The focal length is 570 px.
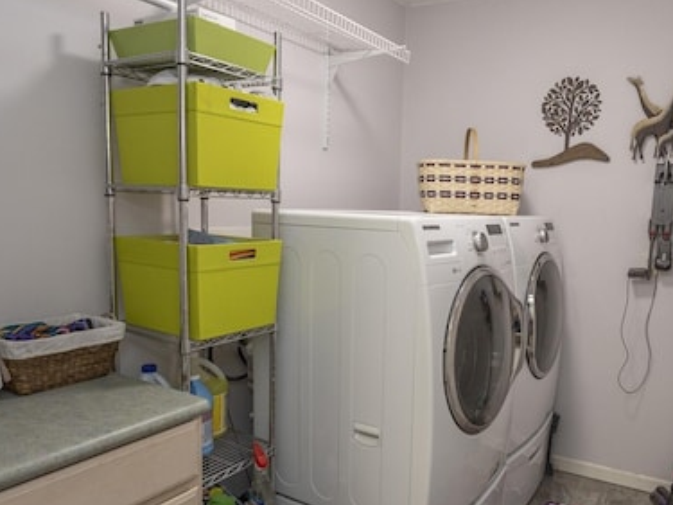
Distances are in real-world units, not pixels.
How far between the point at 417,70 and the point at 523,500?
2.37 m

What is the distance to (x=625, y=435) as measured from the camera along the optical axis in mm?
2700

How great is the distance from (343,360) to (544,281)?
1099 mm

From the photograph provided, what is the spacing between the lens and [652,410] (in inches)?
103

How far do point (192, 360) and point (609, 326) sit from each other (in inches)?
79.2

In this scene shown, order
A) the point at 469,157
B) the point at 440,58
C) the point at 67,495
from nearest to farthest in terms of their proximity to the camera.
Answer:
the point at 67,495 < the point at 469,157 < the point at 440,58

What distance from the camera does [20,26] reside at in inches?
67.1

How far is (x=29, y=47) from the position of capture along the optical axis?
1.72 m

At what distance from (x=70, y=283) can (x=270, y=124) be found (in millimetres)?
760

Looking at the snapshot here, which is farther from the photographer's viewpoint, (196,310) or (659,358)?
(659,358)

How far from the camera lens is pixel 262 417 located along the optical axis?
210 centimetres

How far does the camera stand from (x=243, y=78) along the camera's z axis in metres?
1.83

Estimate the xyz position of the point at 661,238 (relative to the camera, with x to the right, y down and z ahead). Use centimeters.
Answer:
(154, -7, 252)

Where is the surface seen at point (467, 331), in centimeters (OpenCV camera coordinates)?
(44, 27, 185)

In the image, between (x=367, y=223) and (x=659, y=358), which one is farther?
(x=659, y=358)

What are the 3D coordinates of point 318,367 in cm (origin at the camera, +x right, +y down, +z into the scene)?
(-5, 39, 192)

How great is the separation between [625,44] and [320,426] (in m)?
2.26

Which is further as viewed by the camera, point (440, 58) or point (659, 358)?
point (440, 58)

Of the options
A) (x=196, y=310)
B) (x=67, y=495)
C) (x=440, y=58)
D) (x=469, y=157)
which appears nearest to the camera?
(x=67, y=495)

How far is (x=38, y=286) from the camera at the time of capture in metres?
1.77

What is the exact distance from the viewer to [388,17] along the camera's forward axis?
316cm

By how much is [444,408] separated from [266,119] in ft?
3.37

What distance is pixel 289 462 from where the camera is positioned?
6.69 ft
